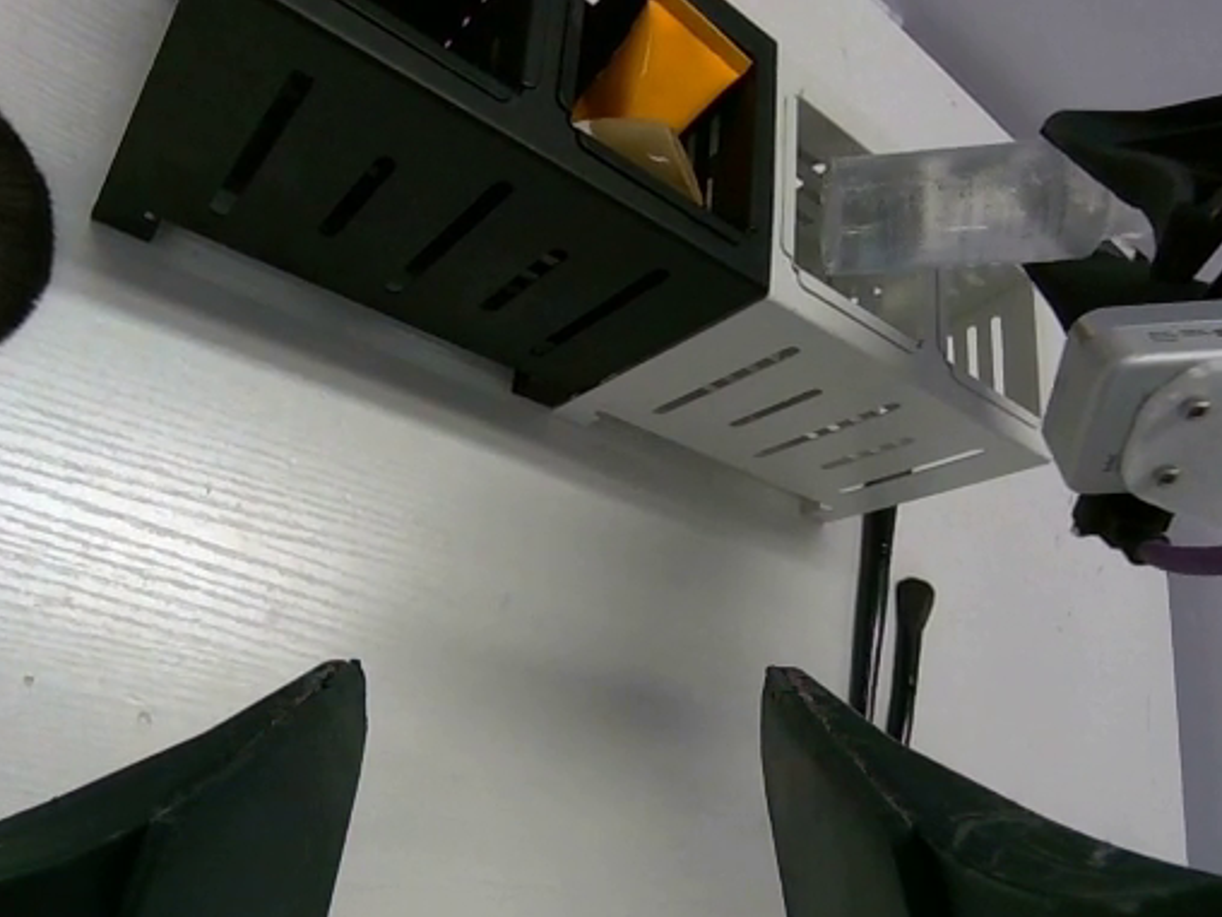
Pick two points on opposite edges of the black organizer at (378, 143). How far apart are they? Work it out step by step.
Real size ≈ 22.0 cm
Edges: (99, 198), (770, 198)
Apparent size = 770 - 99 = 671 px
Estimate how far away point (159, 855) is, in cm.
8.2
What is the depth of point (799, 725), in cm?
12.1
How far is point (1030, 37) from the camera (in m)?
0.702
